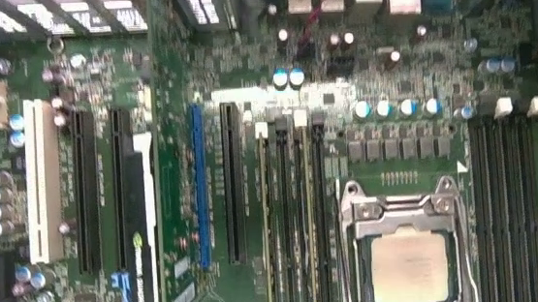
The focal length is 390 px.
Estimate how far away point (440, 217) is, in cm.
21.9
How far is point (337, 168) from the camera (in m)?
0.222
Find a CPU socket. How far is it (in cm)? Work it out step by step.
Location: (411, 285)
Endpoints: (342, 269), (469, 263)
Span in pixels = √((469 - 342)² + (269 - 263)²) = 127 px
Real span ≈ 7.5 cm
Distance = focal length × real span / span in pixels = 390 × 7.5 / 127 = 23.0 cm
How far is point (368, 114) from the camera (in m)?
0.223
